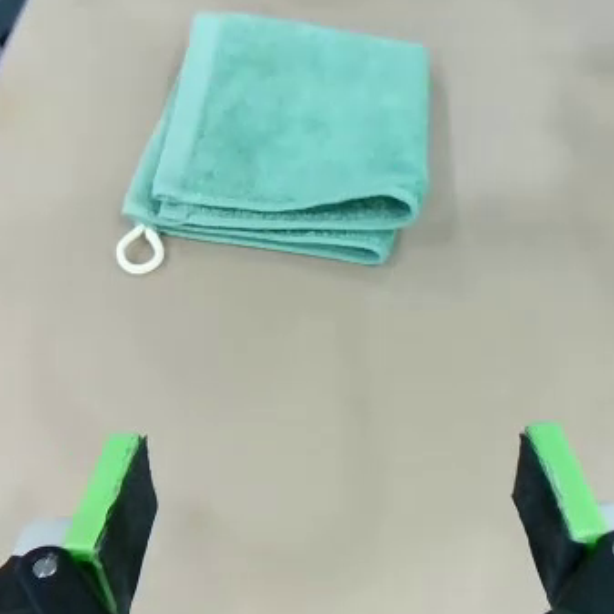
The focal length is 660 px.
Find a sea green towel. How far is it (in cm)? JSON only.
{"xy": [288, 146], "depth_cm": 43.7}
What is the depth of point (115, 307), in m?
0.38
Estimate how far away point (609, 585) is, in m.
0.08
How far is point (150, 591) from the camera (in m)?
0.31
